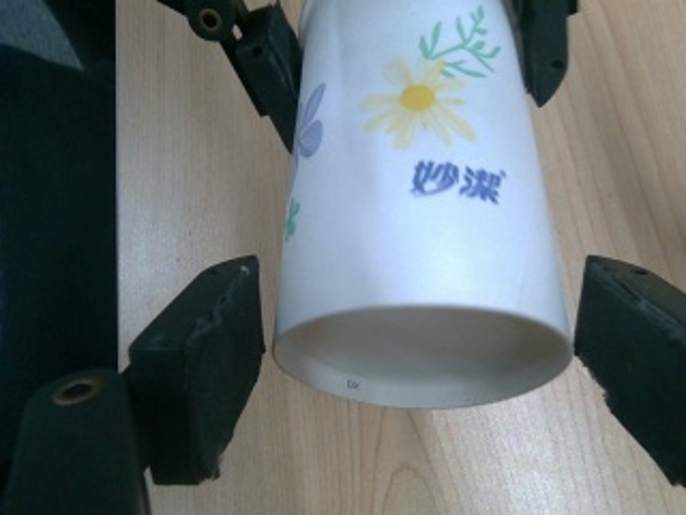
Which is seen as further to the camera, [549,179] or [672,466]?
[549,179]

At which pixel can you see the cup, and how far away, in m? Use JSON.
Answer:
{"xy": [419, 215], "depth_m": 0.086}

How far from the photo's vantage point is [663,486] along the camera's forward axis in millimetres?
162

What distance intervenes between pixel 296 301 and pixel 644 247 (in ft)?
0.536

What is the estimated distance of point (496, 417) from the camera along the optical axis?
0.170 meters

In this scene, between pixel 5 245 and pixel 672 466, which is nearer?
pixel 672 466

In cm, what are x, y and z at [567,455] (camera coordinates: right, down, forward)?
(8.3, 7.4, 16.6)

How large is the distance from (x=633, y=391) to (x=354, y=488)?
11.7cm

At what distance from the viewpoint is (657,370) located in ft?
0.231

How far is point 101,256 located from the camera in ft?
0.757

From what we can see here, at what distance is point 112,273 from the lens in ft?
0.749

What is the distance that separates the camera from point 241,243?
0.191m

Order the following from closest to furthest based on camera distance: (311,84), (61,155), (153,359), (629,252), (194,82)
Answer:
1. (153,359)
2. (311,84)
3. (629,252)
4. (194,82)
5. (61,155)

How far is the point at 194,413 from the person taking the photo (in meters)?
0.069

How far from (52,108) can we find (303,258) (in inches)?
9.27

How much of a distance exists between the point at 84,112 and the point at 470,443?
0.255 m

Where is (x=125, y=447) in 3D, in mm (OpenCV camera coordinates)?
(-26, 23, 58)

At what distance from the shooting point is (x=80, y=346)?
216mm
